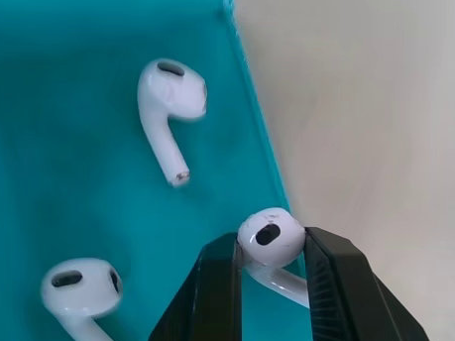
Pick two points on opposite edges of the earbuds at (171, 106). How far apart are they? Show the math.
True size ≈ 4.5 cm
Edges: (171, 59), (171, 184)
Size in the image = 184 - 59 = 125 px
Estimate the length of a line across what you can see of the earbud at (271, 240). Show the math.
True size ≈ 2.3 cm
Edges: (270, 209), (274, 291)
Size in the image = √((274 - 270)² + (291 - 209)²) = 82 px
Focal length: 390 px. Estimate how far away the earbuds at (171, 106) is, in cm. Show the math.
Distance from the camera = focal length · true size / size in the image = 390 · 4.5 / 125 = 14.0 cm
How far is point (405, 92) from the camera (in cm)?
17.0
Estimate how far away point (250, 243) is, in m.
0.095
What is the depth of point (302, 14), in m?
0.166
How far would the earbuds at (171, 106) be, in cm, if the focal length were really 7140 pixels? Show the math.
Distance from the camera = focal length · true size / size in the image = 7140 · 4.5 / 125 = 257.0 cm
